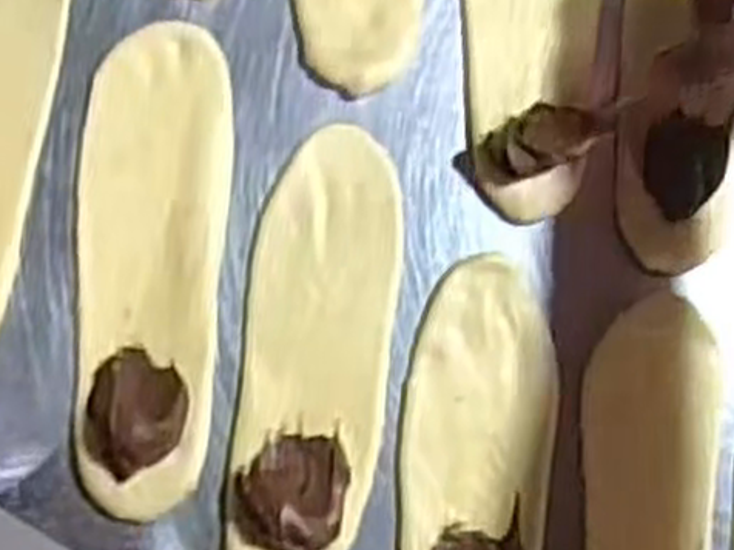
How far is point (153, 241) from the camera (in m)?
0.512
